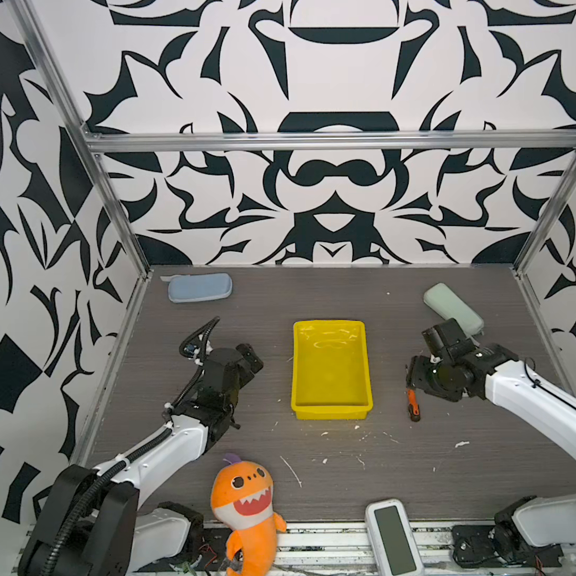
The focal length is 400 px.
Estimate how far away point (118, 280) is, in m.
1.118
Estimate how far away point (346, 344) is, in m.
1.061
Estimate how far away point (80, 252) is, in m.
0.969
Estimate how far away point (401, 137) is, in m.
0.960
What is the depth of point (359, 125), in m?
0.955
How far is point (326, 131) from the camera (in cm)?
95.6
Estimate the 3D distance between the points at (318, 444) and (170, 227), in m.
0.730
